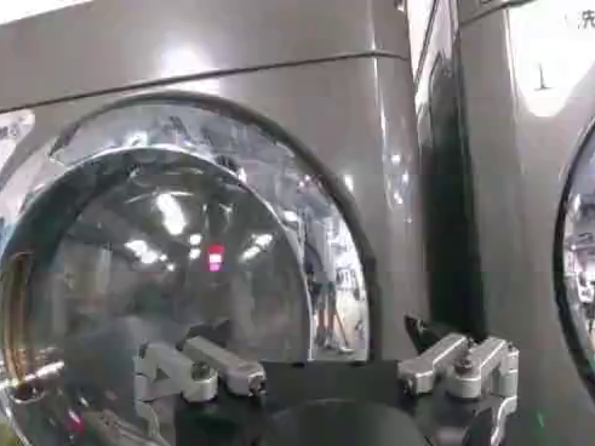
> What's the camera's distance to pixel x=257, y=193?
Pixel x=257, y=193 sits about 48.7 cm away.
> Is the gap between the camera and pixel x=9, y=298 smaller than 30 cm? (yes/no)
No
> So how far away from us is pixel x=326, y=200 in this picture?
Approximately 48.0 cm.
> Give the 3D distance separating pixel x=118, y=216 and pixel x=9, y=298.
Just about 19.0 cm.
> closer one? pixel x=565, y=232 / pixel x=241, y=319
Pixel x=565, y=232 is closest.
> Camera-to-pixel x=118, y=216 range?
Roughly 56.2 cm.
> Based on this photo, what's the distance between pixel x=241, y=319 and pixel x=326, y=200?
About 18.3 cm, straight-line.
> Tell me the distance from the camera to pixel x=353, y=137.
50.0 cm from the camera.
